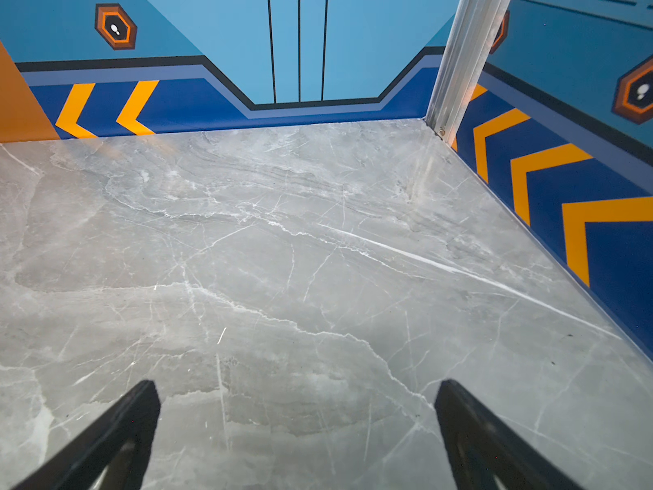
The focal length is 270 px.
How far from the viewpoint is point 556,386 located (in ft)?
0.61

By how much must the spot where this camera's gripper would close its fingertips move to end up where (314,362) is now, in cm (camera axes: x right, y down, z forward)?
(0.1, 2.3, 8.6)

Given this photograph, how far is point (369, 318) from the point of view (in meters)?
0.20

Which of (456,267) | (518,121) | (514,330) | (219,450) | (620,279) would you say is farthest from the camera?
(518,121)

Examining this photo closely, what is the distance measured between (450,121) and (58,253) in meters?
0.52

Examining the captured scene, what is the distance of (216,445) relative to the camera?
14.8 centimetres

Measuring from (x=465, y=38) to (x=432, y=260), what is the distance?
322mm

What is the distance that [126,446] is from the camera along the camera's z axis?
7.6 cm

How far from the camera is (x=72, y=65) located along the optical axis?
315 millimetres

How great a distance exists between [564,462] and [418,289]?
11.2 centimetres

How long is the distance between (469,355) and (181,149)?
368 millimetres

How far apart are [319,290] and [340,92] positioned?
0.32m

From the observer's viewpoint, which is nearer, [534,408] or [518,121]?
[534,408]

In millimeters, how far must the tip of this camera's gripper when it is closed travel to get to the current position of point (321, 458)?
80

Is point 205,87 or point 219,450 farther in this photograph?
point 205,87

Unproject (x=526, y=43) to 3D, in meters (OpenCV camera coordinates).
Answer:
(0.225, -0.214, 0.327)

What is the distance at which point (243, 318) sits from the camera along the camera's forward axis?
0.644 feet

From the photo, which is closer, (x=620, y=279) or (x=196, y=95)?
(x=620, y=279)

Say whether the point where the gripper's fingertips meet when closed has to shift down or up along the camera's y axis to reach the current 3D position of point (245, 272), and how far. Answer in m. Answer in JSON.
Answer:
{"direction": "up", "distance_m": 0.027}

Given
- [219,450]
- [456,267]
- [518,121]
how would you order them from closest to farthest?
[219,450] → [456,267] → [518,121]

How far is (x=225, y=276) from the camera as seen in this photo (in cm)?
21.9

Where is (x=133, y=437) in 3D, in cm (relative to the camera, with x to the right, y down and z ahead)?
(-5.8, 5.4, 7.8)

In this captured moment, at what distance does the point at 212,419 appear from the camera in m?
0.15

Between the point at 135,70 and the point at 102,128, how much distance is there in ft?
0.34

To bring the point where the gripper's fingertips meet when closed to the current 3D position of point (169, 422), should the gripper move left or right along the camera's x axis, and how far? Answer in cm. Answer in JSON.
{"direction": "left", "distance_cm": 8.1}

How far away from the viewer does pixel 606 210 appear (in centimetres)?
27.7

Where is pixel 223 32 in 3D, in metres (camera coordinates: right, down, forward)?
(-0.131, -0.253, 0.331)
